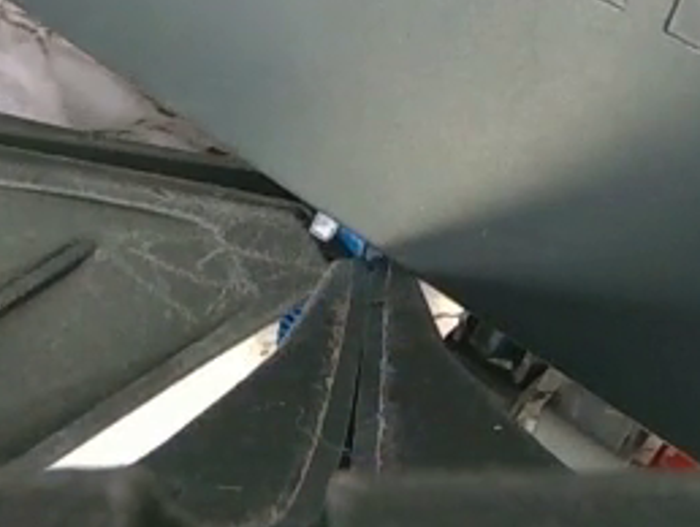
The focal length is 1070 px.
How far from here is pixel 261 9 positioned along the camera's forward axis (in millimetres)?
137

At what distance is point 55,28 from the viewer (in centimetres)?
16.2

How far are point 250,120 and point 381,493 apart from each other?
0.115 m

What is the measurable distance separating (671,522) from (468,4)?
9.3 centimetres

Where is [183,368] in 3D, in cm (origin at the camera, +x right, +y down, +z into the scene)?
(-2.4, 1.5, 15.9)

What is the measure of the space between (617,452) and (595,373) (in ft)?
0.096

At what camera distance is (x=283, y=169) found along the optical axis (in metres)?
0.146

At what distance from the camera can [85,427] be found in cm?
15.9

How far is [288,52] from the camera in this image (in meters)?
0.138

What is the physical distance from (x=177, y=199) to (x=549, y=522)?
4.92 inches

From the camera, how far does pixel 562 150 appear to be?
0.389ft

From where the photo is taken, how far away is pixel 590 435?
152 mm

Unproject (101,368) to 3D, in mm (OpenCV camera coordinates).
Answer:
(-36, 15, 163)

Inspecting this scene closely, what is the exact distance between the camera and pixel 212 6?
0.467ft

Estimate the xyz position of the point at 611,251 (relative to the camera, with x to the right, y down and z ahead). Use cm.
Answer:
(3.0, -0.1, 11.9)

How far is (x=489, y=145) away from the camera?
124 millimetres

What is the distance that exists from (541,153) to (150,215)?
0.062 metres

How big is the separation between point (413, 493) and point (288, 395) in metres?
0.065
